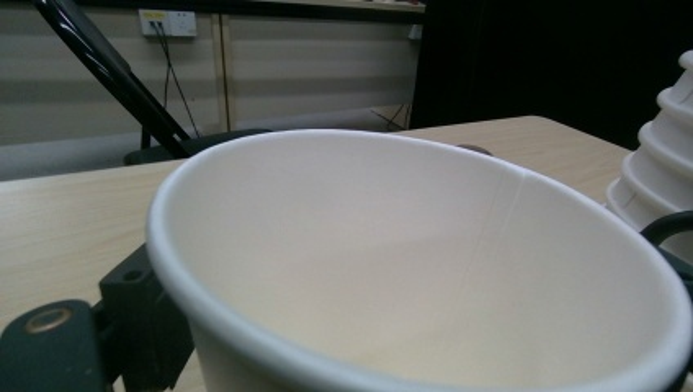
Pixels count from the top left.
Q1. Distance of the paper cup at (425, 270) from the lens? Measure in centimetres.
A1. 10.1 centimetres.

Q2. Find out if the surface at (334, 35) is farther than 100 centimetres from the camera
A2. Yes.

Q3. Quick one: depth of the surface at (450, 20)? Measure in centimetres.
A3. 127.4 centimetres.

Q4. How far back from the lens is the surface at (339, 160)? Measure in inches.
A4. 3.8 inches.

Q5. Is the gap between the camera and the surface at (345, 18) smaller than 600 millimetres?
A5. No.

